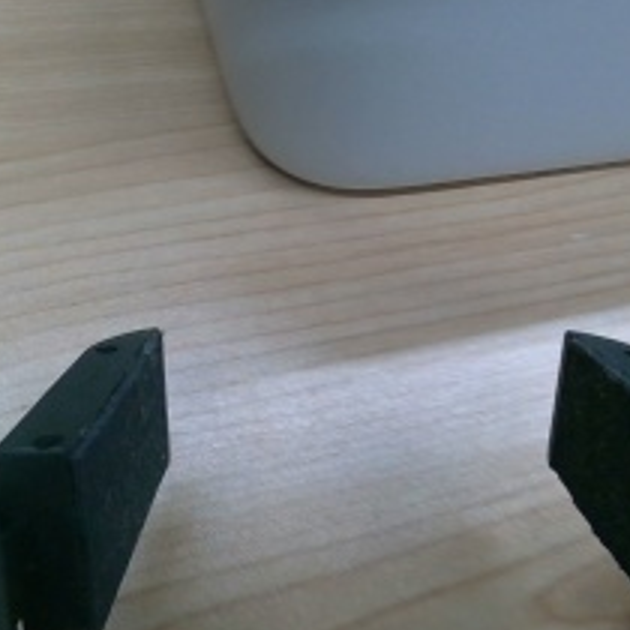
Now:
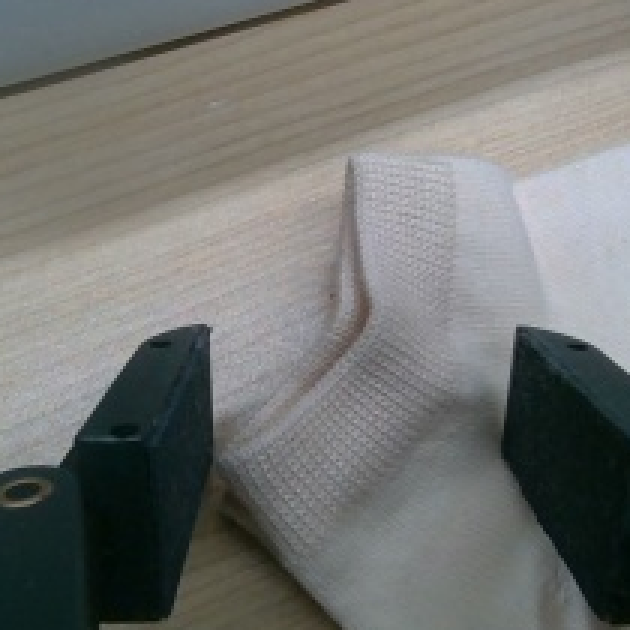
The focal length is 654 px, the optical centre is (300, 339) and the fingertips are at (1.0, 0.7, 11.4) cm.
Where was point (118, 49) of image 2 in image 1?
[498, 170]
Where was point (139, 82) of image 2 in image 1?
[506, 203]
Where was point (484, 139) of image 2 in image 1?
out of view
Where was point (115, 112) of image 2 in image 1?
[489, 228]
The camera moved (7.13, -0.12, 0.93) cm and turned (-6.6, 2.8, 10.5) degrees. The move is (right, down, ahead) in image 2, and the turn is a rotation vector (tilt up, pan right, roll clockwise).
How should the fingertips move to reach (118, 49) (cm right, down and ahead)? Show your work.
Match in image 1: (498, 170)
Lens distortion: small
Corrected for the turn = (498, 170) rotated by (6.6, -2.8, -10.5) degrees = (429, 58)
Shift in x = 429 - 118 = 311 px
Pixels from centre = 429 - 300 = 129 px
Depth = (focal length · move right - pixels from centre · move ahead) / shift = (654 · 7.13 - 129 · 0.93) / 311 = (4663.02 - 119.97) / 311 = 4543.05 / 311 = 14.6 cm
Right of the camera = (x - centre x) · depth / focal length = (118 - 300) · 14.6 / 654 = -4.1 cm
Down from the camera = (y - centre y) · depth / focal length = (49 - 339) · 14.6 / 654 = -6.5 cm
Offset = (right, down, depth) - fingertips = (-4.1, -6.5, 14.6) - (1.0, 0.7, 11.4) = (-5.1, -7.2, 3.2) cm
Is that point where the fingertips would close? no
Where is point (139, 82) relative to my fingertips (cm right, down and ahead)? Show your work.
Match in image 1: (506, 203)
Lens distortion: small
Corrected for the turn = (506, 203) rotated by (6.6, -2.8, -10.5) degrees = (442, 91)
Shift in x = 442 - 139 = 303 px
Pixels from centre = 442 - 300 = 142 px
Depth = (focal length · move right - pixels from centre · move ahead) / shift = (654 · 7.13 - 142 · 0.93) / 303 = (4663.02 - 132.06) / 303 = 4530.96 / 303 = 15.0 cm
Right of the camera = (x - centre x) · depth / focal length = (139 - 300) · 15.0 / 654 = -3.7 cm
Down from the camera = (y - centre y) · depth / focal length = (82 - 339) · 15.0 / 654 = -5.9 cm
Offset = (right, down, depth) - fingertips = (-3.7, -5.9, 15.0) - (1.0, 0.7, 11.4) = (-4.7, -6.6, 3.6) cm
Is that point where the fingertips would close? no
